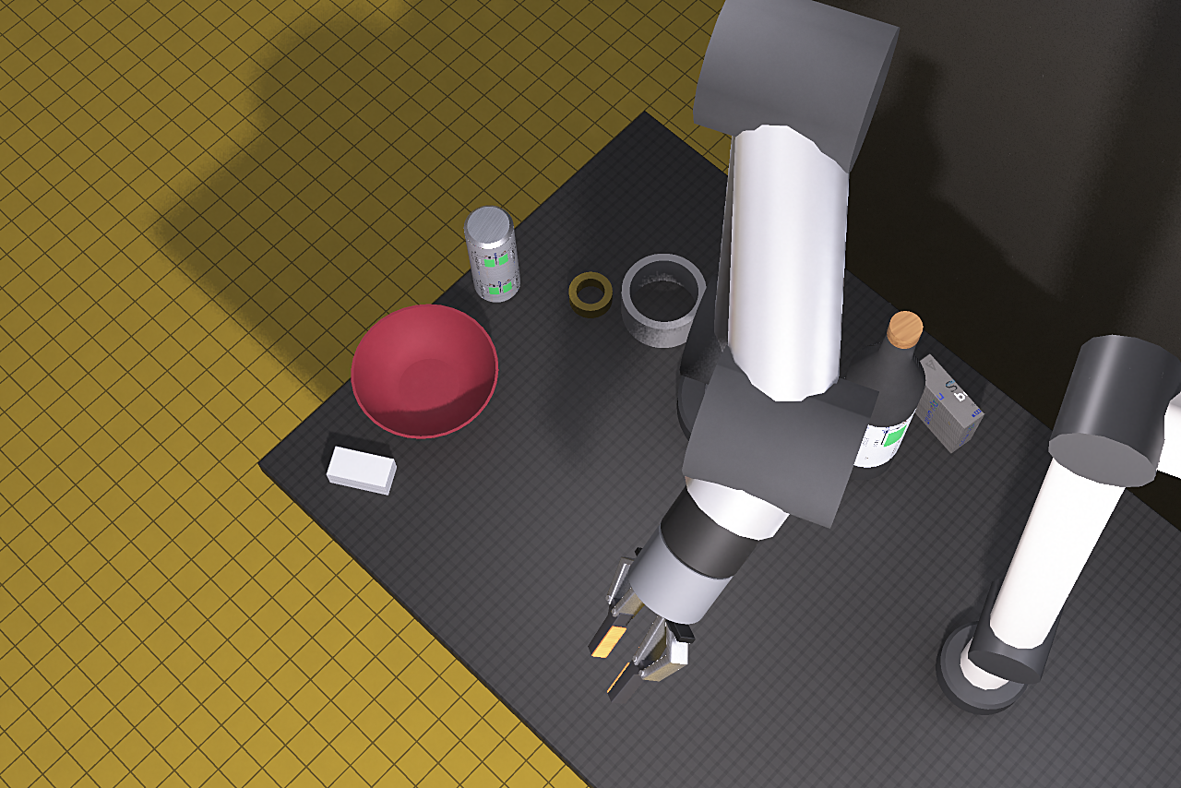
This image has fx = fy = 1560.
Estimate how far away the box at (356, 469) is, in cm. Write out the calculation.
True size ≈ 7.1 cm
Endpoints: (329, 463), (393, 477)
Size in pixels = √((393 - 329)² + (477 - 463)²) = 66 px
Depth = focal length · true size / size in pixels = 1560 · 7.1 / 66 = 167.8 cm
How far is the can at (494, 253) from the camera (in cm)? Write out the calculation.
True size ≈ 5.0 cm
Endpoints: (469, 256), (515, 251)
Size in pixels = √((515 - 469)² + (256 - 251)²) = 46 px
Depth = focal length · true size / size in pixels = 1560 · 5.0 / 46 = 169.6 cm
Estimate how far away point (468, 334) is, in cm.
172.4
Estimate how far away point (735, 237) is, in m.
1.119
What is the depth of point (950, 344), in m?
2.336
